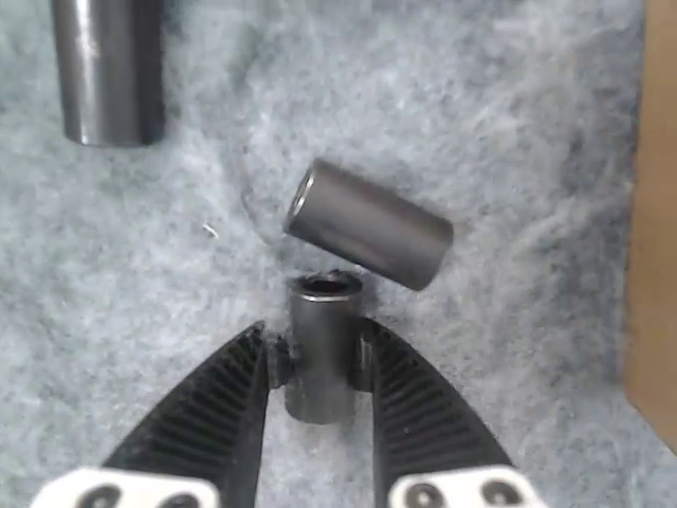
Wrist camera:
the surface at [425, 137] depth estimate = 4.6 inches
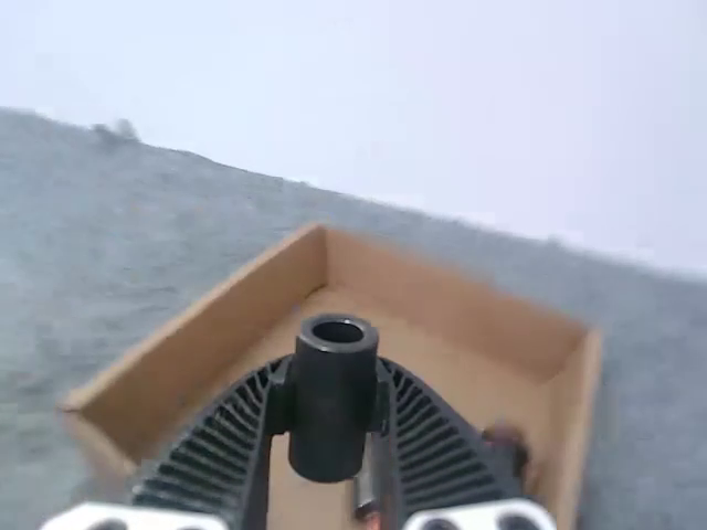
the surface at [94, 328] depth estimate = 10.0 inches
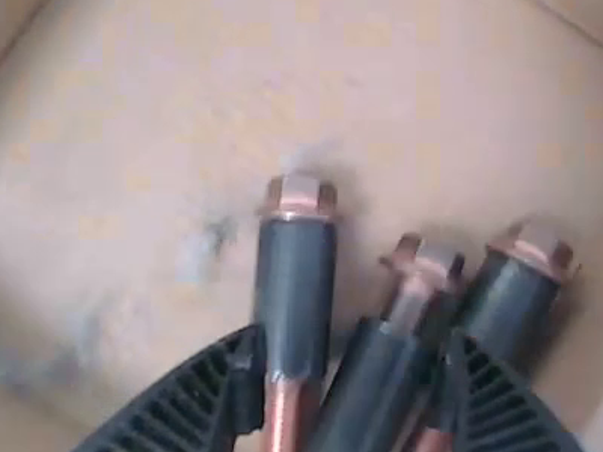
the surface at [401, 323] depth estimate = 5.9 inches
